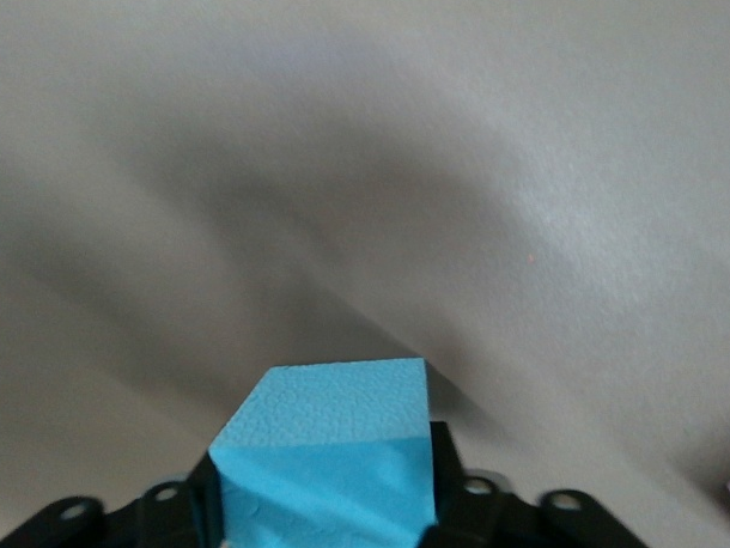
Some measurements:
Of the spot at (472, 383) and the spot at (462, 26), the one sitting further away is the spot at (472, 383).
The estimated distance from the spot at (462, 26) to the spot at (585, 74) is 4.2 cm.
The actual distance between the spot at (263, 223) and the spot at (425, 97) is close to 7.1 cm.
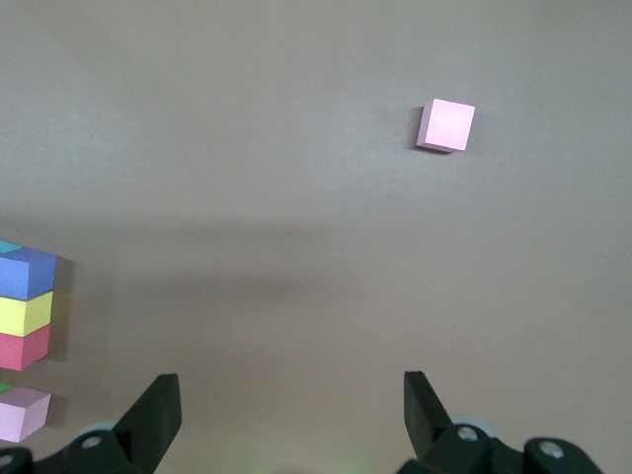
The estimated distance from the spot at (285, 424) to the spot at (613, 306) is 59.8 cm.
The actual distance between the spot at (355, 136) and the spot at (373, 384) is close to 42.5 cm.
